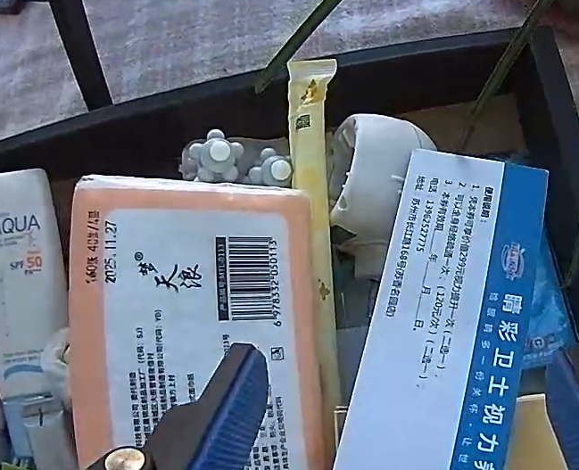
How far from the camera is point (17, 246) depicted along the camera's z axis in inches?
9.53

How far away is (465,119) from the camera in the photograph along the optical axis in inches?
9.70

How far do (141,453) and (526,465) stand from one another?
0.122 m

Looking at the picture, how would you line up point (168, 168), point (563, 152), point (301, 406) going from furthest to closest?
point (168, 168), point (563, 152), point (301, 406)

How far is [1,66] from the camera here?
335mm

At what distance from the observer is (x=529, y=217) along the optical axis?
0.549 feet

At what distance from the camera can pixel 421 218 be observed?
6.86 inches

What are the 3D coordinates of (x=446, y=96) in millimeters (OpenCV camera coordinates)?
(72, -65, 246)

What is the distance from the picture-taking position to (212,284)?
16.8cm

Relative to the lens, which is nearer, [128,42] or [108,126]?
[108,126]

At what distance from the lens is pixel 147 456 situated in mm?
79

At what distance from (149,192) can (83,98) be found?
6.30 inches

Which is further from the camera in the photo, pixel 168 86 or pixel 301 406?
pixel 168 86

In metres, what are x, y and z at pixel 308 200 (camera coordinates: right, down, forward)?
(0.006, -0.011, 0.178)

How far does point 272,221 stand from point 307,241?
1.3cm

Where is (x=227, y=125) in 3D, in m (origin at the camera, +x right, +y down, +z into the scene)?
(-0.030, -0.052, 0.260)

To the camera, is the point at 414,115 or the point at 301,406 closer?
the point at 301,406

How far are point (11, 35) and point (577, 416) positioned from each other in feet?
1.305

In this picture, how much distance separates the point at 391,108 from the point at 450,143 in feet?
0.106

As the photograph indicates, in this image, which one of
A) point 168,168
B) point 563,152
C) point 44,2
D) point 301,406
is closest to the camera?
point 301,406

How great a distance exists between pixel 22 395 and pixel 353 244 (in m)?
0.155

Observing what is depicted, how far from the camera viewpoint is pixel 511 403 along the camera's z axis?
0.146 meters

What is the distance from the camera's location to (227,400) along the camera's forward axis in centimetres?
9.5
